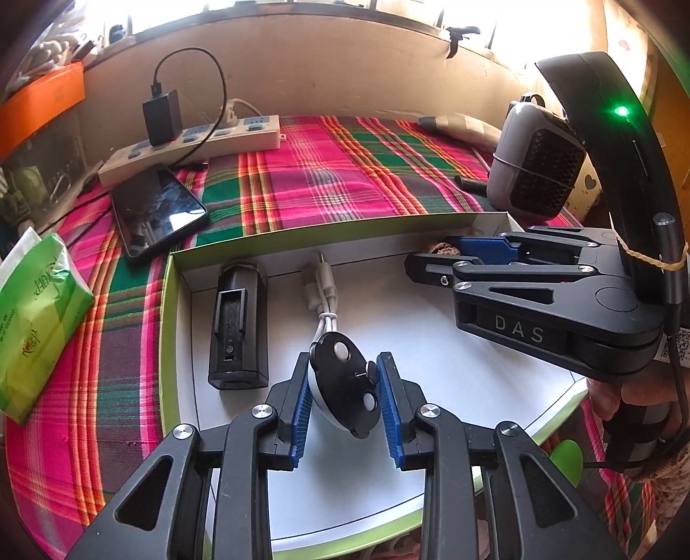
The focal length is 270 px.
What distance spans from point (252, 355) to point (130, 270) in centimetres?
13.4

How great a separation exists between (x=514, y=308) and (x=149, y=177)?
326 mm

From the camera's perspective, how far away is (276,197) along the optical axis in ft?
0.695

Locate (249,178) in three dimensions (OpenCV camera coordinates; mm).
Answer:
(-90, -109, 224)

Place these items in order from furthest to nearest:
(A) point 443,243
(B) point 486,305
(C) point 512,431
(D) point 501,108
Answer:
(D) point 501,108 > (A) point 443,243 > (B) point 486,305 > (C) point 512,431

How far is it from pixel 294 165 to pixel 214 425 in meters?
0.247

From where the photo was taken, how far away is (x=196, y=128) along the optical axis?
10.45 inches

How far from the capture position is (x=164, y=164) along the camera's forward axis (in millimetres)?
228

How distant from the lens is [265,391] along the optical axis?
0.387 feet

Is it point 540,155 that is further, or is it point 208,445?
point 540,155

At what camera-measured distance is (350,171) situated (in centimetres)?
25.6

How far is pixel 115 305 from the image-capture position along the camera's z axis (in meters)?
0.132

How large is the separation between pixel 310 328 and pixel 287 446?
0.078m

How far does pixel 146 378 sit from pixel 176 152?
0.259 m

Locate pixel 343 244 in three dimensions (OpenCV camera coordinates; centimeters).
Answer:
(-0.1, -2.9, 15.7)

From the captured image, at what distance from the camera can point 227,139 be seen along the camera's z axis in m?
0.247

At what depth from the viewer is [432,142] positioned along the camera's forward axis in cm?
36.2

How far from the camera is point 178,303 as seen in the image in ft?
0.387

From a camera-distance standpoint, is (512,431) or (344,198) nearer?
(512,431)

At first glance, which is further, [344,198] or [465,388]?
[344,198]

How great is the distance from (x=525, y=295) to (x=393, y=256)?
0.110m

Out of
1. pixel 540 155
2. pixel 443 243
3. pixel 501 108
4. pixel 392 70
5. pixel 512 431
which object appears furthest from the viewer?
pixel 501 108

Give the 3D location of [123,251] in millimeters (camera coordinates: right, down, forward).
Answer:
(-181, -34, 160)
